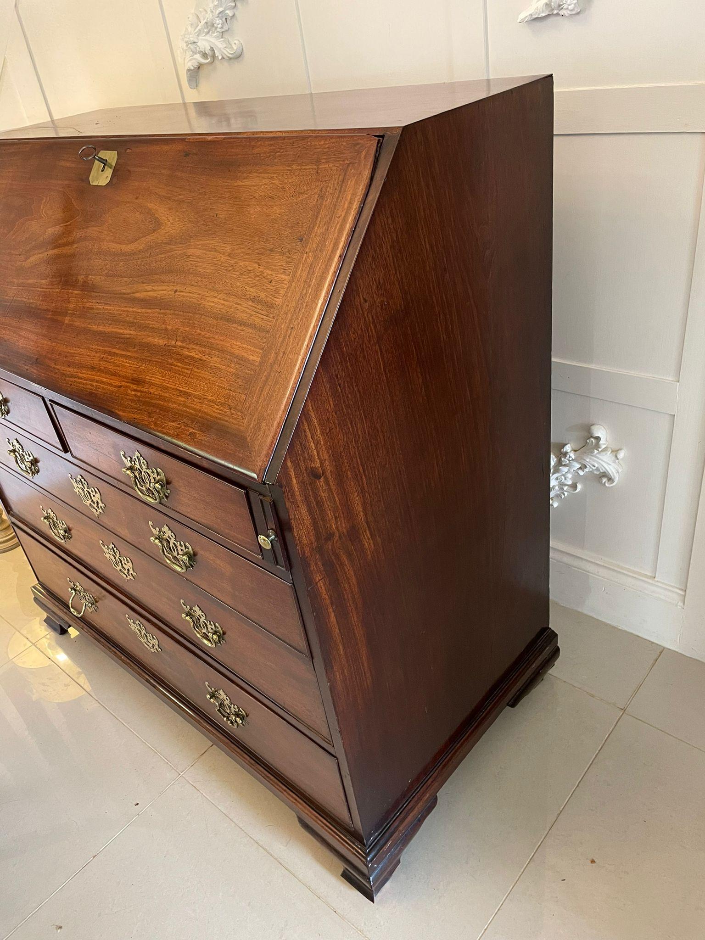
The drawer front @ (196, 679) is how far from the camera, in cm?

About 170 cm

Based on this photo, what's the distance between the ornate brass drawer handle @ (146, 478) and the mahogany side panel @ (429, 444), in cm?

About 39 cm

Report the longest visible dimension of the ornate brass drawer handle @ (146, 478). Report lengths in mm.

About 92 mm

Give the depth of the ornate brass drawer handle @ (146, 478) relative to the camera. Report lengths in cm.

About 138 cm

